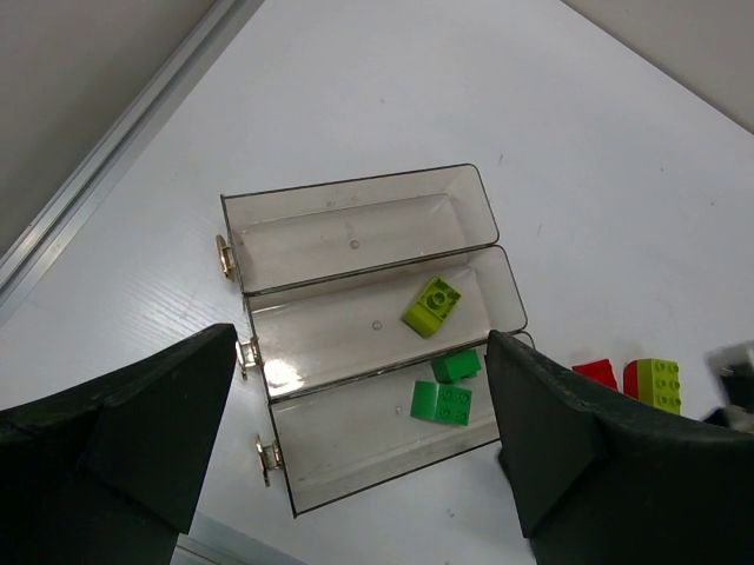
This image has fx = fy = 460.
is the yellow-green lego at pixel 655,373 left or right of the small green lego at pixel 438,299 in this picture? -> right
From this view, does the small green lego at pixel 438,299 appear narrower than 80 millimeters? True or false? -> true
